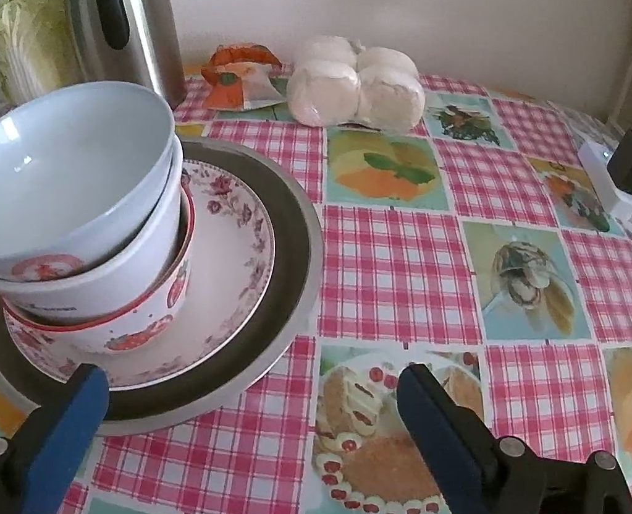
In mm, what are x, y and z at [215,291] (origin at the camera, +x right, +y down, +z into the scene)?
(-60, 20, 220)

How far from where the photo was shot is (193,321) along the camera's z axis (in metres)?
0.205

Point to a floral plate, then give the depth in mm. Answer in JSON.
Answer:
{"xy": [233, 234], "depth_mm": 241}

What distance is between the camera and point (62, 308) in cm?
12.0

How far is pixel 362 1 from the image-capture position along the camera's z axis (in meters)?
0.454

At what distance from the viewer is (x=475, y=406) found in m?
0.220

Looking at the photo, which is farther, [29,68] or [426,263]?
[29,68]

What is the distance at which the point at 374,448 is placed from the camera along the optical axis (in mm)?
201

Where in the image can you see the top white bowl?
(54,185)

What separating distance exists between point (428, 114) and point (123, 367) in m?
0.420

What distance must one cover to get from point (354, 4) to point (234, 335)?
0.499 m

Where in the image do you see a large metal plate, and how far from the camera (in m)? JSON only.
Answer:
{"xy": [295, 234], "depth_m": 0.222}

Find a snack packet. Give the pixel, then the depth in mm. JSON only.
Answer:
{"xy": [240, 77], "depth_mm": 377}

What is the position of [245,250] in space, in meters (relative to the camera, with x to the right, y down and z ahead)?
(-0.043, -0.004, 0.230)

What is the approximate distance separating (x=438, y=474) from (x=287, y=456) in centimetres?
13.4

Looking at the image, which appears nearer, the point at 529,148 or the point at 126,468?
the point at 126,468

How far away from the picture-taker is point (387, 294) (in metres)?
0.268

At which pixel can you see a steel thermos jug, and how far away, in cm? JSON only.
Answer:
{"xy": [122, 18], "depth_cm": 26.2}

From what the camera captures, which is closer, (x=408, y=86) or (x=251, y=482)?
(x=251, y=482)

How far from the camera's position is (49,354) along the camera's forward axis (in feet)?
0.544

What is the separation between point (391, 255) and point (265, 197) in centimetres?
10.9

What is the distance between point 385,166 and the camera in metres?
0.352
